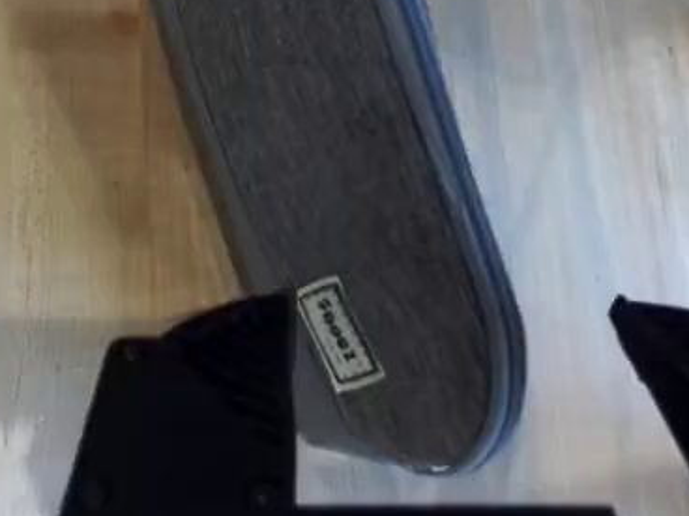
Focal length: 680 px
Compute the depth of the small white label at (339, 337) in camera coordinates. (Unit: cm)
22.1 cm

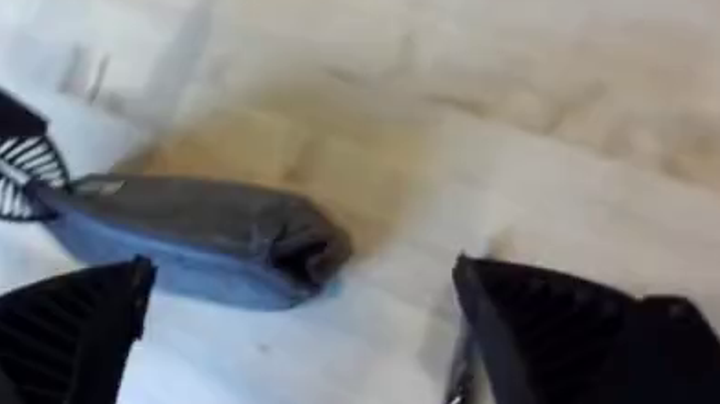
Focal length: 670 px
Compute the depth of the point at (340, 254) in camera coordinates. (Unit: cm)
47.6 cm

